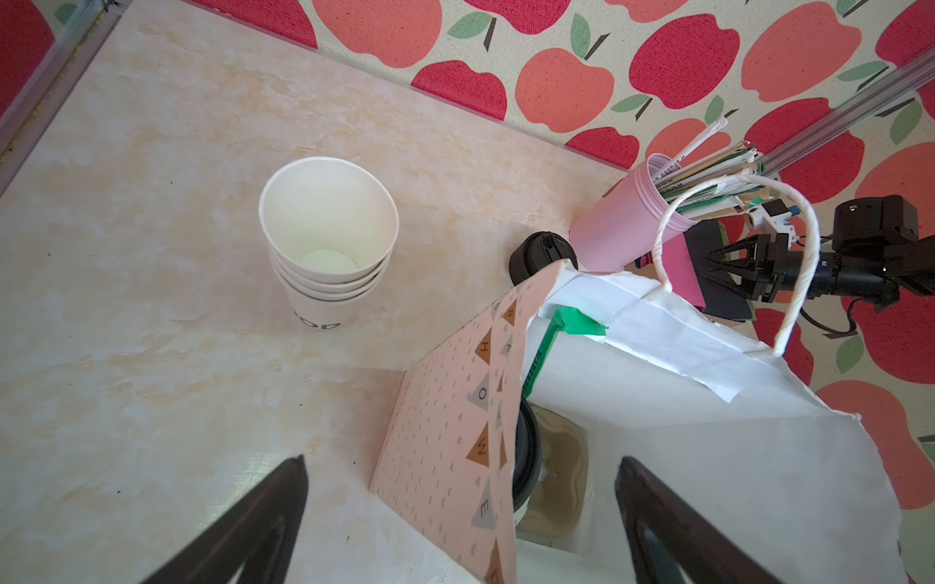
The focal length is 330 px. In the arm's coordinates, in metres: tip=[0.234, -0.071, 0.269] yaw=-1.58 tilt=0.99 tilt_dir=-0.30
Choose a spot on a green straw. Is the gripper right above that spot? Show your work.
Green straw: at (544, 353)
Where the gripper would land: (350, 464)
Error right in the picture: about 0.076 m
Error up in the picture: about 0.056 m
Picture right, in the arm's axes = (cos(yaw), sin(yaw)) = (cos(-1.58), sin(-1.58)) = (-0.009, -1.000)
Picture up, in the arm's axes = (-sin(yaw), cos(yaw)) = (1.000, -0.009)
Move = error right * picture right + error up * picture up = 0.076 * (-0.009, -1.000) + 0.056 * (1.000, -0.009) = (0.055, -0.077) m
New position = tip + move = (0.234, -0.071) + (0.055, -0.077) = (0.289, -0.148) m
Length of the move = sqrt(0.055^2 + (-0.077)^2) = 0.095 m
Lined up (within 0.02 m)? 0.095 >= 0.02, so no
